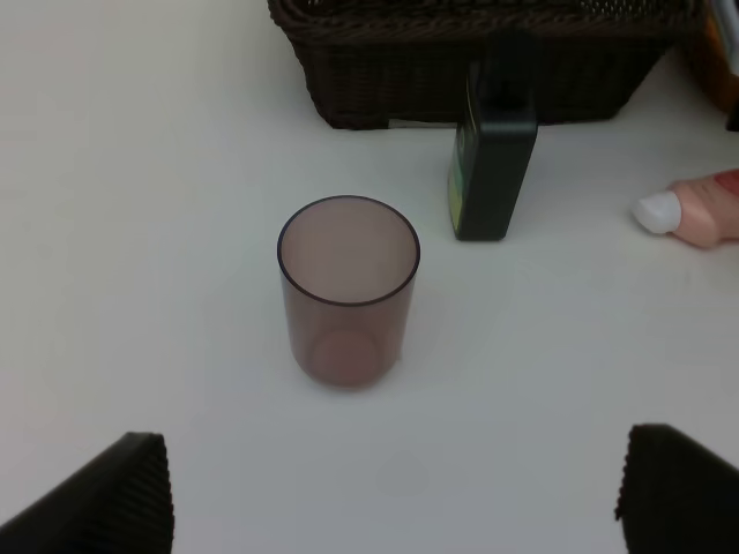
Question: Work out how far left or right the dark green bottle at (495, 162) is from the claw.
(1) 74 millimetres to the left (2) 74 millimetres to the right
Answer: 2

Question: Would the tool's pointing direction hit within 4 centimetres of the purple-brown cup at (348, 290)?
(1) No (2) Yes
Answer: 1

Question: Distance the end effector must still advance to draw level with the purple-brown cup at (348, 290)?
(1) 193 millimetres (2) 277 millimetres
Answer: 2

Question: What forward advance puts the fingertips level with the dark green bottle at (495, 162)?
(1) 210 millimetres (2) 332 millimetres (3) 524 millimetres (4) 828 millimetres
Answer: 2

